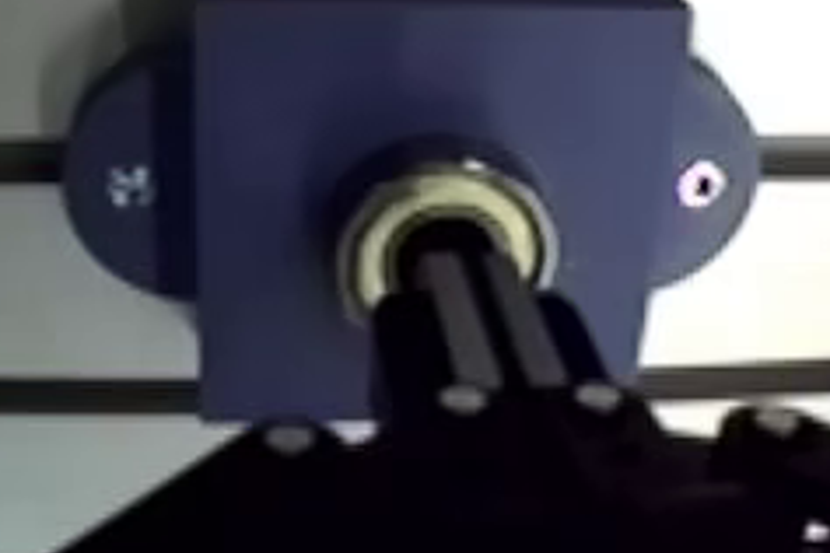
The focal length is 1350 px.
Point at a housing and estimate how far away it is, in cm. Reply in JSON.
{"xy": [313, 85], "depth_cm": 19.7}
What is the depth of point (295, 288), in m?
0.210
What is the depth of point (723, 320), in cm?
24.5
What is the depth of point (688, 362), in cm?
24.9
